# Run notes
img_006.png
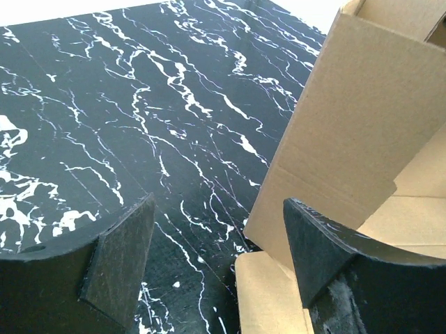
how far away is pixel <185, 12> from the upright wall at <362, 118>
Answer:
Approx. 18.4 inches
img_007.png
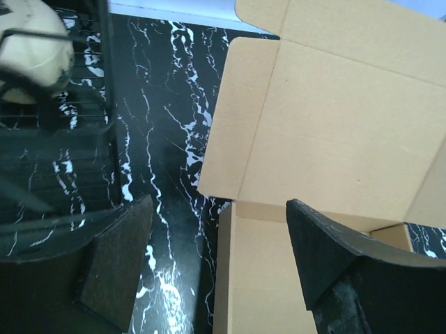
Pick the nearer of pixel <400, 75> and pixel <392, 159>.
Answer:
Pixel <400, 75>
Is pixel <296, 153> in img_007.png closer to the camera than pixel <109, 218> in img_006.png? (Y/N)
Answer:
N
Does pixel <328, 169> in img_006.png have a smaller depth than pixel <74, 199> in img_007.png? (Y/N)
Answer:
Y
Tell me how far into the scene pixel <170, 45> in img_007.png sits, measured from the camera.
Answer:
Approx. 16.8 inches
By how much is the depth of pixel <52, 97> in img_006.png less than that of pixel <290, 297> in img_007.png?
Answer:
3.0 inches
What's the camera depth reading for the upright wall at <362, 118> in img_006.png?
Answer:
Approx. 5.0 inches
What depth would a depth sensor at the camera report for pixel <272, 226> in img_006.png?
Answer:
Approx. 8.1 inches
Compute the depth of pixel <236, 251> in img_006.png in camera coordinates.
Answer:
Approx. 9.1 inches
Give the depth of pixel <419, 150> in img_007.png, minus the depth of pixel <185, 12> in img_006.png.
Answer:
-6.0 inches
